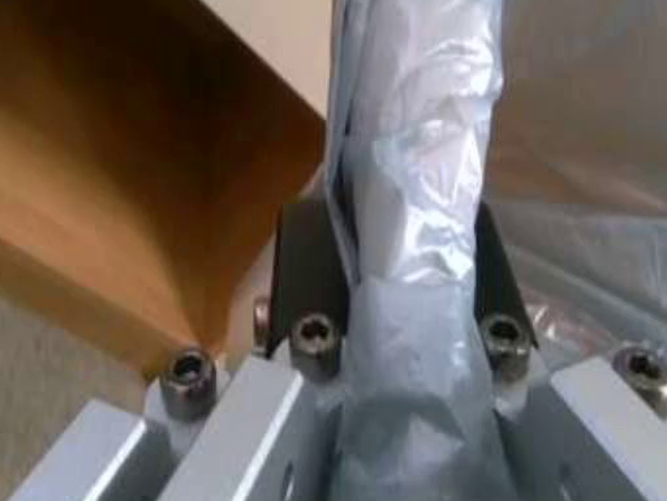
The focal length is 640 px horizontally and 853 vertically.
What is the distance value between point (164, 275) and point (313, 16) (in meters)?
0.26

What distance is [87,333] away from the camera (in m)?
0.51

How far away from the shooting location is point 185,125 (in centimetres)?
62.5

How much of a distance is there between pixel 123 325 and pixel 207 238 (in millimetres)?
110

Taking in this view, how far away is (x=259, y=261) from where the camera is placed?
0.52m

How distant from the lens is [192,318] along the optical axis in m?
0.54

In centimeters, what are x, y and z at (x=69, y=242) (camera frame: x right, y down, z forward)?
(-19.7, -0.5, 47.2)

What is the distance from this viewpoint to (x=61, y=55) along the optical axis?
52.7cm

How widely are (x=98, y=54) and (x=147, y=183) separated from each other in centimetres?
10.3

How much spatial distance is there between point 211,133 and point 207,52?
9.1 centimetres

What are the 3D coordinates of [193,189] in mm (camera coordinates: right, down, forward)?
(-133, -44, 601)

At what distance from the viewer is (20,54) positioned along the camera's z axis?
49.4 cm

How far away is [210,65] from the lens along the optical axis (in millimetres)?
682

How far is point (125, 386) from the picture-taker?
546 mm

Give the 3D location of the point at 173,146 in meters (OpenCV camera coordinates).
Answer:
(-0.153, -0.075, 0.601)

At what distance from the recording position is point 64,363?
51.1 cm
